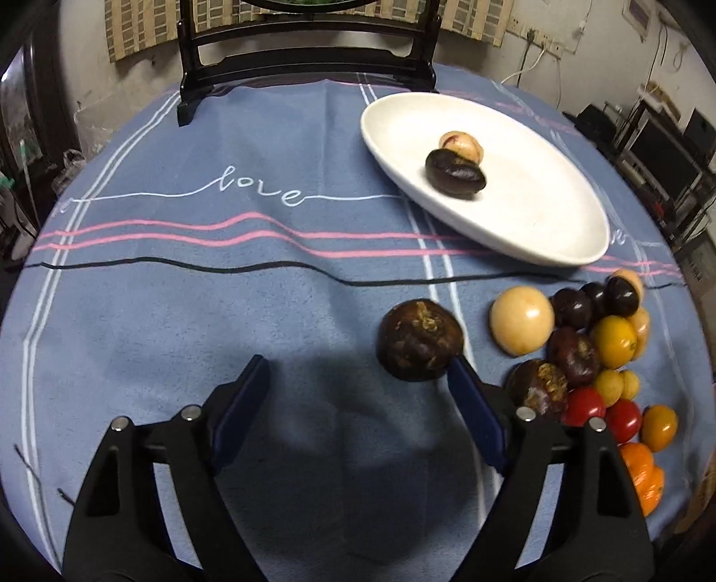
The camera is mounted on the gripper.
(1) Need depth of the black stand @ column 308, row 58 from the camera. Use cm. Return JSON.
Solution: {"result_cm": 28.8}
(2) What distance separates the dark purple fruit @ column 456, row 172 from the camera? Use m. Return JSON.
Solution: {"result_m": 0.179}
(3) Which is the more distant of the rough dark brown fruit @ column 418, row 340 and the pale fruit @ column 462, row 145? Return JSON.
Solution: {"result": "pale fruit"}
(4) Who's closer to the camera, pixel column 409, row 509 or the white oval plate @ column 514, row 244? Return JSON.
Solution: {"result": "pixel column 409, row 509"}
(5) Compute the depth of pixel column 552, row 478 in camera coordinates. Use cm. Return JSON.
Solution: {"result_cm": 9.7}
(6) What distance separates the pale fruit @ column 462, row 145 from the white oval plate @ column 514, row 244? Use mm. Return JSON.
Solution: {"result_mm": 113}
